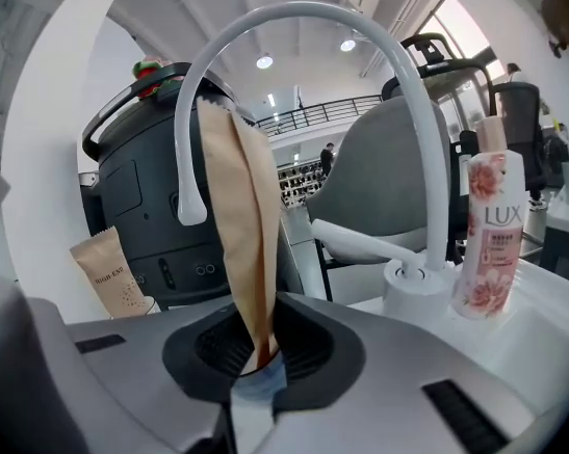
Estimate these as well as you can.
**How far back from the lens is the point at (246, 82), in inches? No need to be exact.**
Roughly 162 in from the viewpoint.

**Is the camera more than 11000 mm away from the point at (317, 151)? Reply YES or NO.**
NO

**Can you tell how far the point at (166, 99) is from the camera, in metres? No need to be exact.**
I'd estimate 0.25 m.

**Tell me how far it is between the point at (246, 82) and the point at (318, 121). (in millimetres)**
About 2964 mm apart.

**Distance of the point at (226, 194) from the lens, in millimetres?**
Around 73 mm.

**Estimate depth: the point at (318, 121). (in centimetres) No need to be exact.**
489 cm or so.

